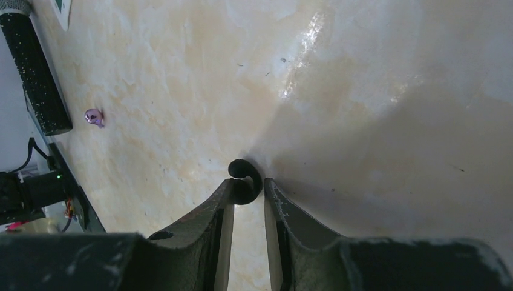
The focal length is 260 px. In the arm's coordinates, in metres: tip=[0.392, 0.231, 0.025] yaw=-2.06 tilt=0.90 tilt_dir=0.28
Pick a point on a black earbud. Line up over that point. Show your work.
Black earbud: at (245, 180)
Spot straight below the gripper: (255, 181)
Offset right in the image ≈ -0.005 m
Offset up in the image ≈ -0.001 m
Image right, in the arm's axes = (cos(yaw), sin(yaw)) = (cos(-2.06), sin(-2.06)) = (-0.470, -0.883)
Image up, in the arm's axes = (-sin(yaw), cos(yaw)) = (0.883, -0.470)
Move = offset right · image right + offset up · image up = -0.005 · (-0.470, -0.883) + (-0.001) · (0.883, -0.470) = (0.001, 0.005) m
Target = tip + move = (0.392, 0.231) + (0.001, 0.005) = (0.393, 0.236) m
Distance to move = √(0.001² + 0.005²) = 0.005 m
Lined up already (within 0.02 m)? 0.005 < 0.02, so yes
